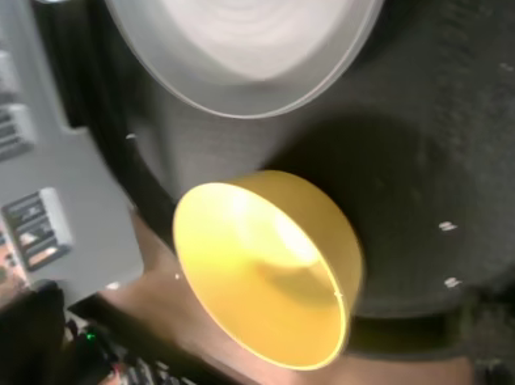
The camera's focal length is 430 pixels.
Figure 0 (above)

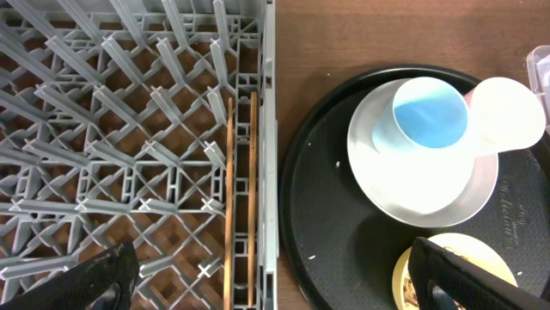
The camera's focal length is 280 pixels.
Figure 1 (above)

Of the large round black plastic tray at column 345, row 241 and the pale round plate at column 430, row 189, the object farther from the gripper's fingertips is the pale round plate.
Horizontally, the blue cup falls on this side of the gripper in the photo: right
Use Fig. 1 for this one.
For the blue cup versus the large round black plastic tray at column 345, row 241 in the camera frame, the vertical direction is up.
